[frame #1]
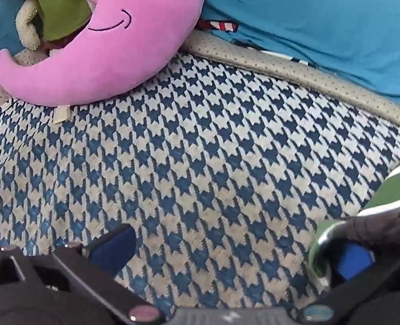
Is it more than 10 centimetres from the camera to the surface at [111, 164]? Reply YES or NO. YES
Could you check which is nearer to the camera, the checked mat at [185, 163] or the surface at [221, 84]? the checked mat at [185, 163]
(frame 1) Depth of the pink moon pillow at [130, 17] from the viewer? approximately 26.1 centimetres
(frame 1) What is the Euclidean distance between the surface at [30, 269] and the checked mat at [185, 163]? approximately 19.5 centimetres
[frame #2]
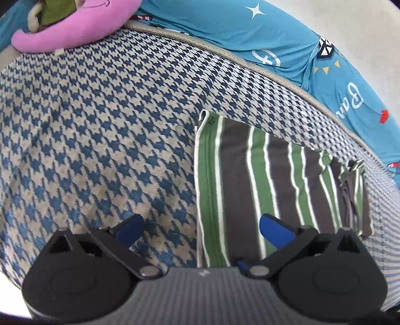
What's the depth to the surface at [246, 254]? approximately 17.8 centimetres
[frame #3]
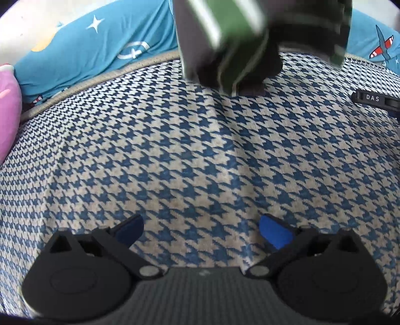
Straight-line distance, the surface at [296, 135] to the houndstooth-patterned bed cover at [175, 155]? approximately 16.5 centimetres
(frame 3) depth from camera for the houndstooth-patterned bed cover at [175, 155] approximately 23.6 centimetres
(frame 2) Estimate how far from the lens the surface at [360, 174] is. approximately 28.7 centimetres
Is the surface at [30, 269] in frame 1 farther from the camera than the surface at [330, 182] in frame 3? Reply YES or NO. NO
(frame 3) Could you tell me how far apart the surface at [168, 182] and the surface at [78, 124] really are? approximately 26.0 centimetres
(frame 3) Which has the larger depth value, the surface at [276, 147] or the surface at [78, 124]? the surface at [78, 124]
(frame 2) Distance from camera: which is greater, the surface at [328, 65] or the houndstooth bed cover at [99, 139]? the surface at [328, 65]
